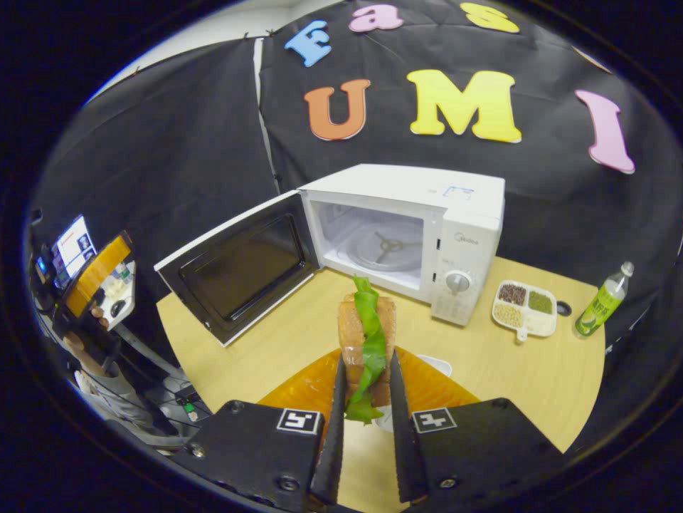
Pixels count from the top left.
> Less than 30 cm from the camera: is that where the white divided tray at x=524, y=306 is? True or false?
False.
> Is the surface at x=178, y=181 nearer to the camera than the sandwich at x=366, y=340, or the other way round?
The sandwich at x=366, y=340 is the nearer one.
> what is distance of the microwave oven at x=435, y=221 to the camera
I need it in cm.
Roughly 34.5 cm from the viewpoint.
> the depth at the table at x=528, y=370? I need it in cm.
About 25.6 cm from the camera.
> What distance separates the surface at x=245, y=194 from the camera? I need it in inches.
42.3 in, roughly.
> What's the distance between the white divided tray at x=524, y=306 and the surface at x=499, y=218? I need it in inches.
About 10.9 in, straight-line.
